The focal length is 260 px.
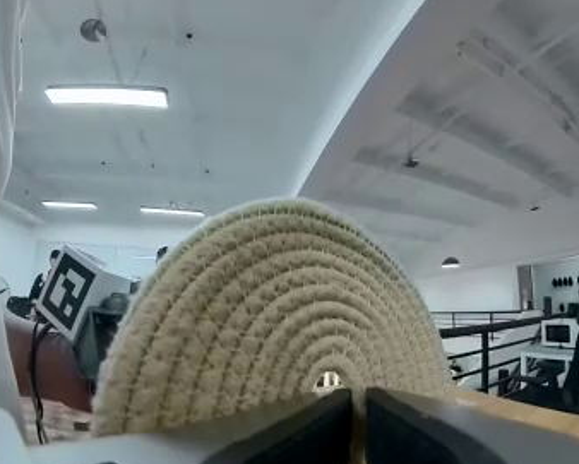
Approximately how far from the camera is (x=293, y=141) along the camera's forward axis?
12.820 ft

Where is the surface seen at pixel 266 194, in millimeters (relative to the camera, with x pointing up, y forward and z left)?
(823, 5794, 513)

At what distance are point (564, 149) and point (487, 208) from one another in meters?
2.783

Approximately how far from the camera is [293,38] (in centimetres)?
225.8

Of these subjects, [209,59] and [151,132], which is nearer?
[209,59]

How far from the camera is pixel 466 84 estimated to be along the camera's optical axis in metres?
2.245

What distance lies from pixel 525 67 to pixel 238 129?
3.547 metres

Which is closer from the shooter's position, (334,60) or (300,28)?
(300,28)

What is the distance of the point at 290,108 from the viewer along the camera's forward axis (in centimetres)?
323.2

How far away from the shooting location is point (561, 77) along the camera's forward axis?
1.517 m

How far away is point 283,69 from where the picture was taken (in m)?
2.648

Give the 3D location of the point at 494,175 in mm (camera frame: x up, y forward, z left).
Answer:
(1198, 3864, -3748)

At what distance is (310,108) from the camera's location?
3.194 m

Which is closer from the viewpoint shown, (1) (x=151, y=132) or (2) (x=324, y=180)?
(2) (x=324, y=180)

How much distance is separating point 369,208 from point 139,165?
4.677 meters

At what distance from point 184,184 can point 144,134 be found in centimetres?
163.1

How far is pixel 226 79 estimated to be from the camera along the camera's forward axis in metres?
2.837

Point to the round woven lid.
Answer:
(266, 326)
